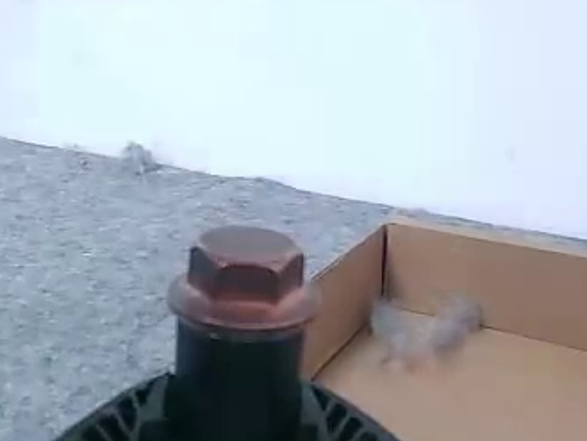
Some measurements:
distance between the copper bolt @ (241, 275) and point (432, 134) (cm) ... 37.2
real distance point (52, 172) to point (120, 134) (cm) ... 5.6
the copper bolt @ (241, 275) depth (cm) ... 10.7
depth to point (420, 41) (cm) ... 44.9
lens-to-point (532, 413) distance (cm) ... 28.6
